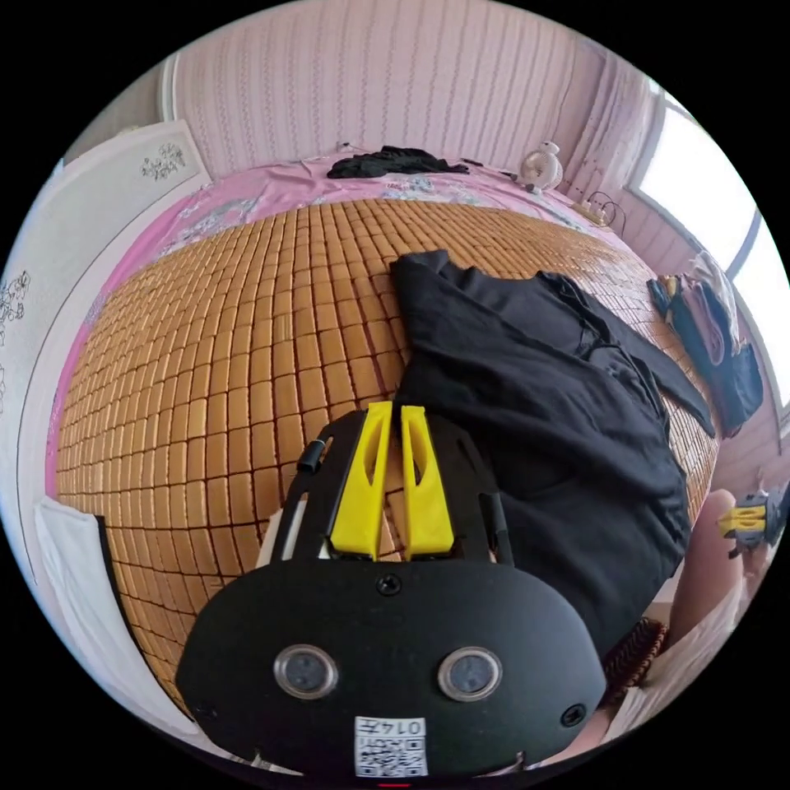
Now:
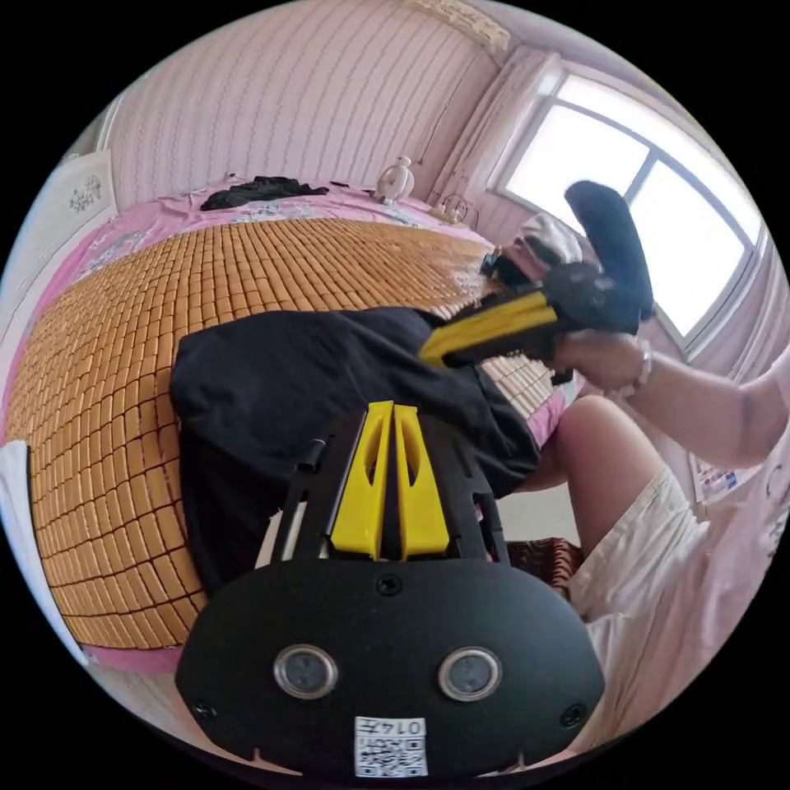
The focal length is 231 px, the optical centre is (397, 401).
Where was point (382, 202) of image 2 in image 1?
[530, 190]
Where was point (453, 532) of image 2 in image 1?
on the gripper
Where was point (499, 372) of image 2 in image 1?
[688, 470]
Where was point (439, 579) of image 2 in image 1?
on the gripper
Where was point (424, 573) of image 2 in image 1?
on the gripper
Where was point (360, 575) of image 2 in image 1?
on the gripper
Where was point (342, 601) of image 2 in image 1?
on the gripper
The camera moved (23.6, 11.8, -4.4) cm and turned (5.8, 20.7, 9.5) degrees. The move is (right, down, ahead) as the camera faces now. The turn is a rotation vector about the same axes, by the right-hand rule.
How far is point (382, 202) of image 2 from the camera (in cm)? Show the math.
In image 1: (530, 190)
Lens distortion: too large to triangulate
Depth ≈ 96.2 cm
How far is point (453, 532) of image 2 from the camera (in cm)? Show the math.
In image 1: it moves with the camera, so can't triangulate
Depth ≈ 6.2 cm
